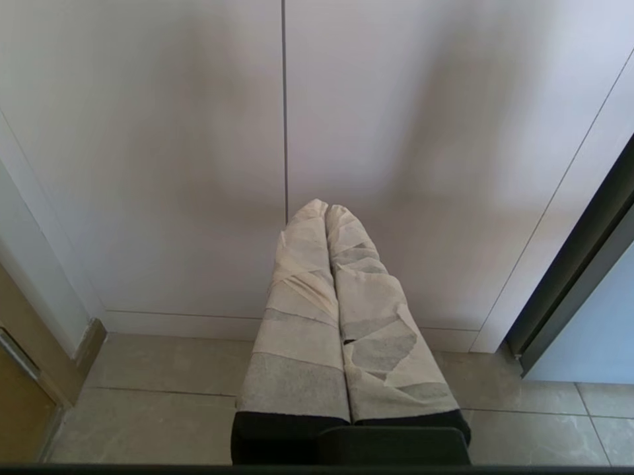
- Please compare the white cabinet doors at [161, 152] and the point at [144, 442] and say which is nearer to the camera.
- The white cabinet doors at [161, 152] is nearer the lens.
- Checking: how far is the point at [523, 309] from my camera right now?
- Around 1070 mm.
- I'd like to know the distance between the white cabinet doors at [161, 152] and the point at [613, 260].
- Estimated: 788 mm.
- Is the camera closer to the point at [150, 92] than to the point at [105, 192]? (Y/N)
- Y
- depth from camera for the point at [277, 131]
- 691 mm.
